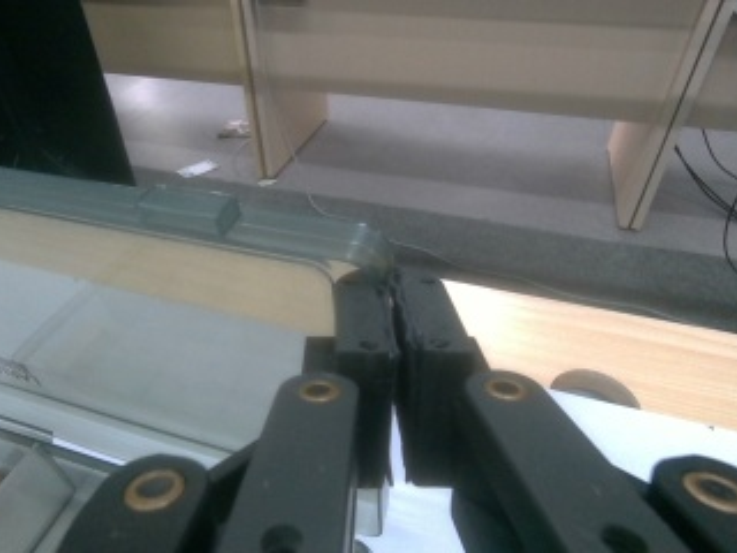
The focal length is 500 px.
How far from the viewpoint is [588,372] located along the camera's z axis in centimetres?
31.4

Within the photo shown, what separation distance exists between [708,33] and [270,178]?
130.7 cm

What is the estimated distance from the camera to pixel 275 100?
1705 mm

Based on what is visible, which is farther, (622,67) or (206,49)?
(206,49)

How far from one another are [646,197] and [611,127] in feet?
2.572

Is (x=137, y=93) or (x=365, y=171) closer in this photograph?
(x=365, y=171)

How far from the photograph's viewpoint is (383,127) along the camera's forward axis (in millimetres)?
2145

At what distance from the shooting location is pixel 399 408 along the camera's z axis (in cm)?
8.6

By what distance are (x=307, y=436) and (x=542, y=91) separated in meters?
1.532

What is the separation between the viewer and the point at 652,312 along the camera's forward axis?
1.294m

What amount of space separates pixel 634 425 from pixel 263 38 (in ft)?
5.071

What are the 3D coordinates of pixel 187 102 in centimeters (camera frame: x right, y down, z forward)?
(-88.4, -84.9, 238.9)

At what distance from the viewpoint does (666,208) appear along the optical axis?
5.372ft

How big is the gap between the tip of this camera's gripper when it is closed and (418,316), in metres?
0.025

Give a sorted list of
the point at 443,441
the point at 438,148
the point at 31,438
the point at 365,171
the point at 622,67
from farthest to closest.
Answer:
the point at 438,148 → the point at 365,171 → the point at 622,67 → the point at 31,438 → the point at 443,441

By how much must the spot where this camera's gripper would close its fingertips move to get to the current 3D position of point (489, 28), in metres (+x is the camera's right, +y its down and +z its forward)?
(0.316, -0.665, 1.229)

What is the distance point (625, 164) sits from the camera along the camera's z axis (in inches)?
64.68

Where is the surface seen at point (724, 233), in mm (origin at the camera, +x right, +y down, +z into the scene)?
(1046, -125, 1527)

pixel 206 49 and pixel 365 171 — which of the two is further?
pixel 365 171

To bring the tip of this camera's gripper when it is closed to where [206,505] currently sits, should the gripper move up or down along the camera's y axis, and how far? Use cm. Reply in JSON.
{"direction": "down", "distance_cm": 1.7}

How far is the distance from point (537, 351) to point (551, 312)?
0.135 feet

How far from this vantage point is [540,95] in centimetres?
142.5

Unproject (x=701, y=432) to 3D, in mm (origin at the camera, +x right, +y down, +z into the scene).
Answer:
(167, 78, 259)

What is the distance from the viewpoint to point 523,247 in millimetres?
1493

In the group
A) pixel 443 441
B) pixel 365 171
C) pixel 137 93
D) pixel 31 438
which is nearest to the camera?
pixel 443 441

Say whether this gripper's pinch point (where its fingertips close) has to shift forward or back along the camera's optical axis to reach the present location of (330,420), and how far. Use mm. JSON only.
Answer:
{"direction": "back", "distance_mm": 49}

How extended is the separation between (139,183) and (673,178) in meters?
1.876
